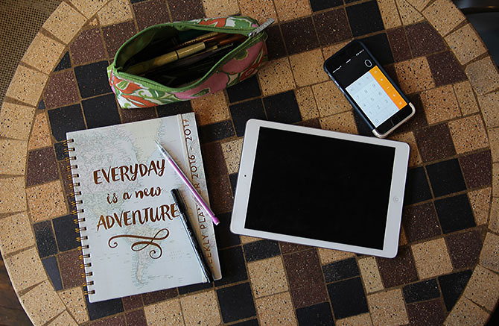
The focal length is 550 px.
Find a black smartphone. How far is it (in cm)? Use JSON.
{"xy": [369, 88], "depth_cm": 79.8}
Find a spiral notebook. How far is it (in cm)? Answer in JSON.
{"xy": [139, 207], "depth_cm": 78.8}
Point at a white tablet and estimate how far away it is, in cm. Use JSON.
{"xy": [321, 188], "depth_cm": 78.7}
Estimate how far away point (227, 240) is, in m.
0.80
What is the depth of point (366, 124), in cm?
80.3
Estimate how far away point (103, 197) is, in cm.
79.0
